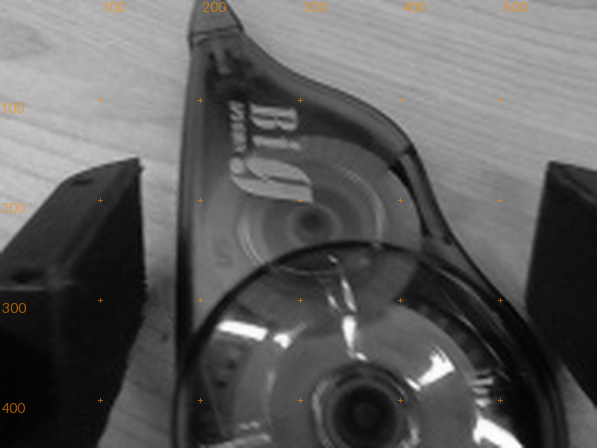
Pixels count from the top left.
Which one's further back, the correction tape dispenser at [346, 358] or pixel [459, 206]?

pixel [459, 206]

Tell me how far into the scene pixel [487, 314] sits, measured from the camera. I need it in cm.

approximately 9.3 cm

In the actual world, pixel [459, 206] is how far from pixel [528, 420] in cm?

approximately 3.9 cm

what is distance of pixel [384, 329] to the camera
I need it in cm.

approximately 9.1 cm

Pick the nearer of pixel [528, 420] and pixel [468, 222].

pixel [528, 420]

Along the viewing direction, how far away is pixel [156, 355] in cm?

approximately 10.3 cm

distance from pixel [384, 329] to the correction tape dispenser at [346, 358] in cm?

approximately 0.6 cm

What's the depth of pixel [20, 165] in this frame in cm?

approximately 11.6 cm

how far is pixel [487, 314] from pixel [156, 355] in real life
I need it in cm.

approximately 4.8 cm

